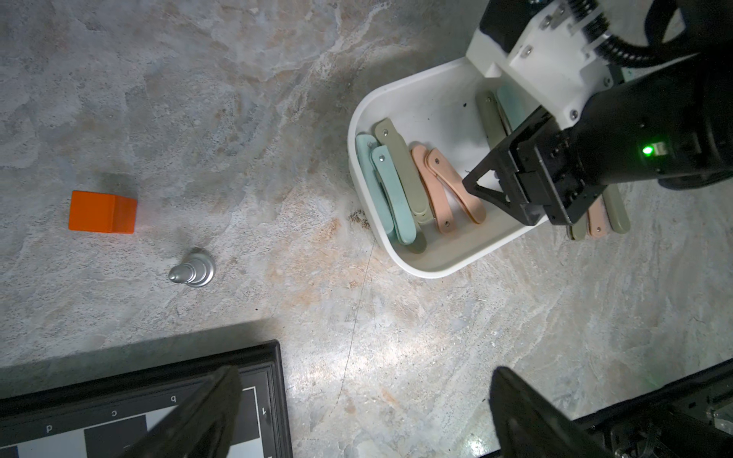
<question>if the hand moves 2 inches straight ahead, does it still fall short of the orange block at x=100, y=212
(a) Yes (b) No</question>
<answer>a</answer>
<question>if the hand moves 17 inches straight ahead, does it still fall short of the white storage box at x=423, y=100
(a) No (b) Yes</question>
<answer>a</answer>
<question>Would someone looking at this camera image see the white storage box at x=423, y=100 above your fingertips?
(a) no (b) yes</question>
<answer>b</answer>
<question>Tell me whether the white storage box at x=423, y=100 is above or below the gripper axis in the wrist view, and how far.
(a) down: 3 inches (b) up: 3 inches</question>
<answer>b</answer>
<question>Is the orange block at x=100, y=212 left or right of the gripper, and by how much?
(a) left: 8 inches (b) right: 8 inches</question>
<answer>a</answer>
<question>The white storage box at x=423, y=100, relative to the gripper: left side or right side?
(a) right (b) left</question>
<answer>a</answer>
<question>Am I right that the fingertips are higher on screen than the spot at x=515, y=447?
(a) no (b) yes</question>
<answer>b</answer>
